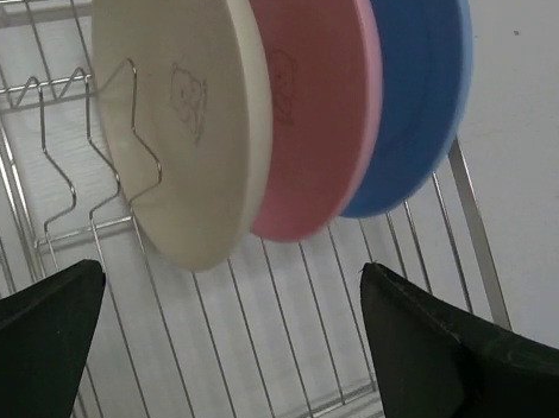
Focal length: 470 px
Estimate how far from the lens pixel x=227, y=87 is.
203 mm
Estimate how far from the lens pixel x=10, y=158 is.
323 mm
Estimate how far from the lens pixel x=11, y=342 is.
90 mm
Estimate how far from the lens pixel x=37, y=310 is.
101 mm
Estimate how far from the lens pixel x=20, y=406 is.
93 mm
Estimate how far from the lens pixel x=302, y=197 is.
267 mm
